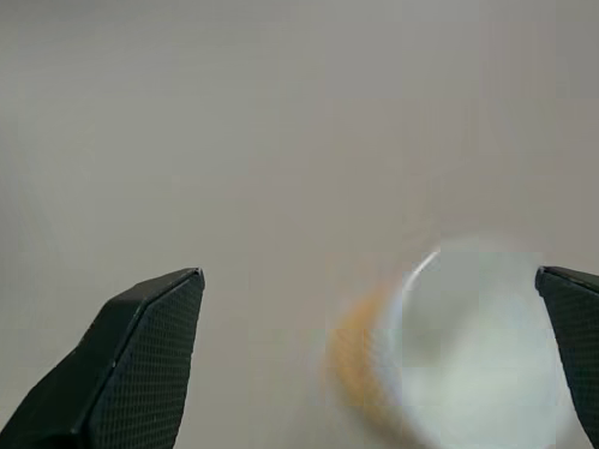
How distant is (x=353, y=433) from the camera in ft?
0.689

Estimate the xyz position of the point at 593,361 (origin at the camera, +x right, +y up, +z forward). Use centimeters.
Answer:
(5.2, -2.4, 8.0)

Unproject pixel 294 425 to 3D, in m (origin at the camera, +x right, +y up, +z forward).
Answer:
(-0.002, -0.086, 0.201)

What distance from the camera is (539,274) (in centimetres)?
10.1

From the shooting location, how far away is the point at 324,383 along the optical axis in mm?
214

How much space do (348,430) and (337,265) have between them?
0.076 metres

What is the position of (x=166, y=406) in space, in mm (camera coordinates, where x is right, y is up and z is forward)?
(-22, -30, 80)

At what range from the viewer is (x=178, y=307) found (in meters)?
0.089

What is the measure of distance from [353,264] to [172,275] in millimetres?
152

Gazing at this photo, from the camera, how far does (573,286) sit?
0.287 ft

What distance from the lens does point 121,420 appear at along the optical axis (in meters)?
0.064

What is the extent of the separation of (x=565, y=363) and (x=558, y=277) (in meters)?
0.017

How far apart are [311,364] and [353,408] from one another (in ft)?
0.092

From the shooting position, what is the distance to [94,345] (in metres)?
0.068

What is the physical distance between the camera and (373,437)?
21.2 centimetres

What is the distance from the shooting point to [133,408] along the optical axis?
68 mm

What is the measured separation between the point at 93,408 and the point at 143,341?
0.56 inches
